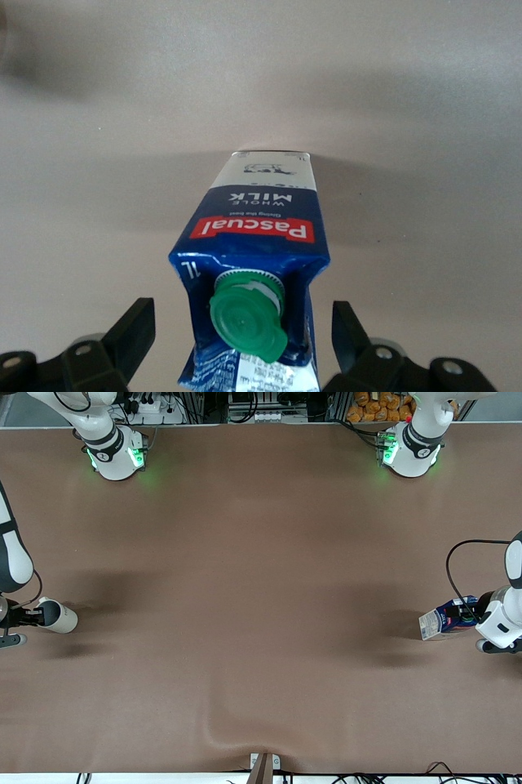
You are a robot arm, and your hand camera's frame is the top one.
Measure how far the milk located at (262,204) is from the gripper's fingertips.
0.061 meters.
